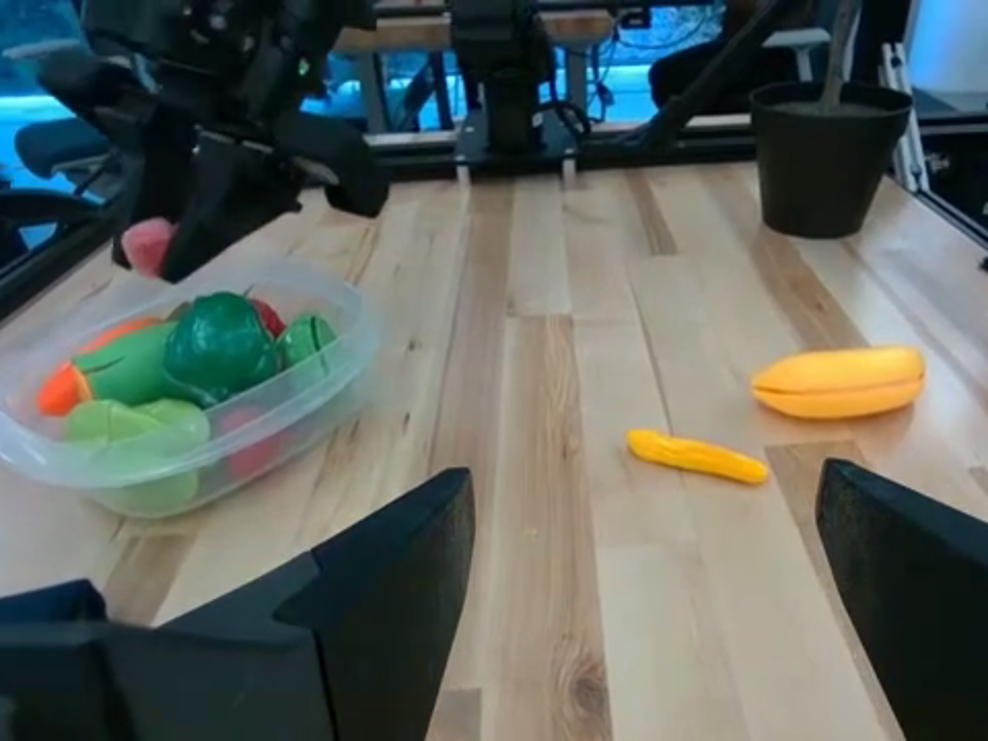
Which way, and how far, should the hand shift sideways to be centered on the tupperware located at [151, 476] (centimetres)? 18.7cm to the left
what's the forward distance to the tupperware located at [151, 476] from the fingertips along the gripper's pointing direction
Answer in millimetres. roughly 145mm
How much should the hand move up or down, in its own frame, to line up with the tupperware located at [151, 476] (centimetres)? 7.6cm down
